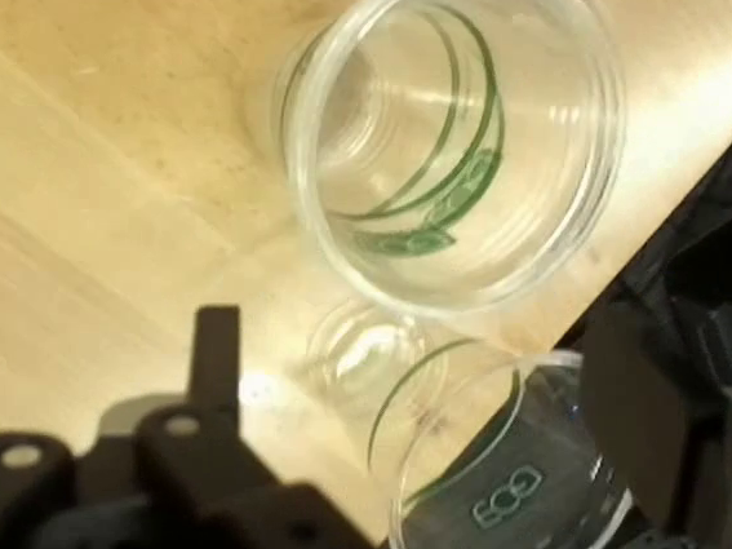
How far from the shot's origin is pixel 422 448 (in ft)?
1.392

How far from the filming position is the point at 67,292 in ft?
1.107

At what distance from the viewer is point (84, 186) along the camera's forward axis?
32.8 centimetres

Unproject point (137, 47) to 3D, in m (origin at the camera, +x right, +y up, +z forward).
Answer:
(-0.079, 0.078, 0.322)

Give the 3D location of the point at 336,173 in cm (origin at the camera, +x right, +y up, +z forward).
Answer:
(-1.2, 3.9, 36.7)

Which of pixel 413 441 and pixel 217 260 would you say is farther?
pixel 413 441

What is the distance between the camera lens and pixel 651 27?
0.408 meters

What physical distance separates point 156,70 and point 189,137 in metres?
0.026

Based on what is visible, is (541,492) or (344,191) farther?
(344,191)

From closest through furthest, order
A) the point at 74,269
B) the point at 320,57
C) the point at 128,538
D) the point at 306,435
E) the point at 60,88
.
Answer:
the point at 128,538 < the point at 320,57 < the point at 60,88 < the point at 74,269 < the point at 306,435

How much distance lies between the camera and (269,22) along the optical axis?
0.339 m

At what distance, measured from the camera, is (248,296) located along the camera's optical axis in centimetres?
36.8

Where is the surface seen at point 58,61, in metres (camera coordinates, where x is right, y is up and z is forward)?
(-0.104, 0.072, 0.313)

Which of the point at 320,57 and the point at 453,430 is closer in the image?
the point at 320,57

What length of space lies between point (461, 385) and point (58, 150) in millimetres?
203

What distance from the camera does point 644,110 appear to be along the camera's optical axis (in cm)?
41.9

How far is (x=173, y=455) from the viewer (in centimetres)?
11.3

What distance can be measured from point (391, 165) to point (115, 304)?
120mm

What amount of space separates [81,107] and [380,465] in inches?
7.98

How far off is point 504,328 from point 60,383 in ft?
0.633

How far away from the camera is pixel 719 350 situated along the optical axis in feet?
5.269

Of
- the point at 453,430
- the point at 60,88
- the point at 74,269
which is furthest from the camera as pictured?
the point at 453,430
